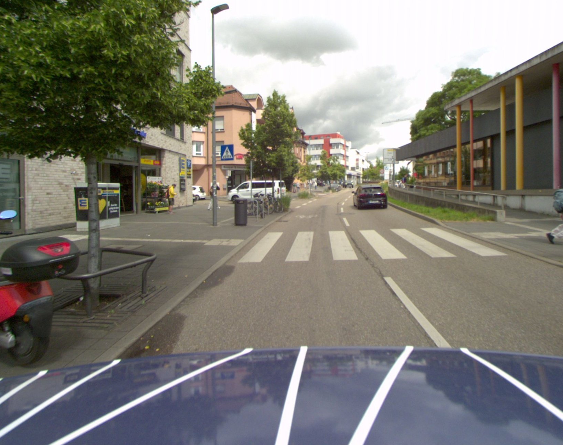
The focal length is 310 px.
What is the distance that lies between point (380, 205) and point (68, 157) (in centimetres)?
1513

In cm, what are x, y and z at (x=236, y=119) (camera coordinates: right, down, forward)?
(-483, -1139, 3403)

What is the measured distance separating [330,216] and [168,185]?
9739 millimetres

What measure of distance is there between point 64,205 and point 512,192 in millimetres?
20192

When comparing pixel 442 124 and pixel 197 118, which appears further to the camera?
pixel 442 124

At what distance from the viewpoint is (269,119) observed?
693 inches

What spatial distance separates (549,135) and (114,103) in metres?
17.0

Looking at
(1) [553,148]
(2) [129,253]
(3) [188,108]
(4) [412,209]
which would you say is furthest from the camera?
(4) [412,209]

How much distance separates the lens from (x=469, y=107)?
18739 millimetres

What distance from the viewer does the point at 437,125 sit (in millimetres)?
42716

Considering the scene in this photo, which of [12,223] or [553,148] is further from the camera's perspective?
[553,148]

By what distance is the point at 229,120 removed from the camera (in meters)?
34.0

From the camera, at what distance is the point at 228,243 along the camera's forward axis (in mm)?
9257

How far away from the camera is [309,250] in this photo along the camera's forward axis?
27.3 feet

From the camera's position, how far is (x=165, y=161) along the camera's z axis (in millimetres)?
18422

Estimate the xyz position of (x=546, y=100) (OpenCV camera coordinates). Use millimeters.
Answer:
(11897, -5406, 12624)

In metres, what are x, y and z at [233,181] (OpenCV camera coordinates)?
(-5.40, -4.83, 36.16)

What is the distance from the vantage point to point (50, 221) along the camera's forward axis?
10.6 metres

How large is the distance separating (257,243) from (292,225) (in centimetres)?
398

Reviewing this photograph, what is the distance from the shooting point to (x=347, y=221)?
14.0 meters

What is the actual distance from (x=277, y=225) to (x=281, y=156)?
4.87 m

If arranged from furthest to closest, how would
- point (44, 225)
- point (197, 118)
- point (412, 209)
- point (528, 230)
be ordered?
point (412, 209) > point (44, 225) > point (528, 230) > point (197, 118)
